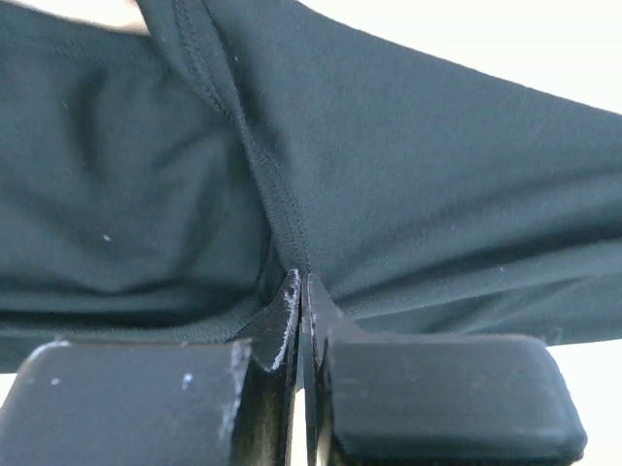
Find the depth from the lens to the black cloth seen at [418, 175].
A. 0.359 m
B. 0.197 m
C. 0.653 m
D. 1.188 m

B.

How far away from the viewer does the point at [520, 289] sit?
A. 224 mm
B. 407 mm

A.

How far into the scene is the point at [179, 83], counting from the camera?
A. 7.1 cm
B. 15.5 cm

B.

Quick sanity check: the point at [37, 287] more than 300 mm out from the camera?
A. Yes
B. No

B.

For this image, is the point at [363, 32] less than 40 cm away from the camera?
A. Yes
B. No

A.

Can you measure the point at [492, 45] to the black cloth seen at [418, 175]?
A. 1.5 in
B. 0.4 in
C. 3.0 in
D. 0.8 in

C.

